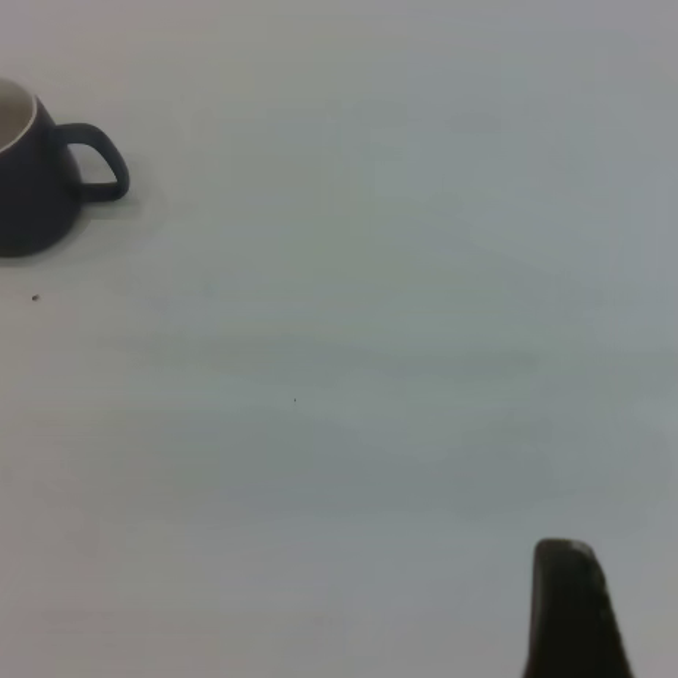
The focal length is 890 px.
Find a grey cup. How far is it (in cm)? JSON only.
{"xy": [3, 176], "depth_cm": 53.1}
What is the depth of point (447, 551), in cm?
48.6
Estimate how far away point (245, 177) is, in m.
0.632
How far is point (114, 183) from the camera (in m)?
0.606
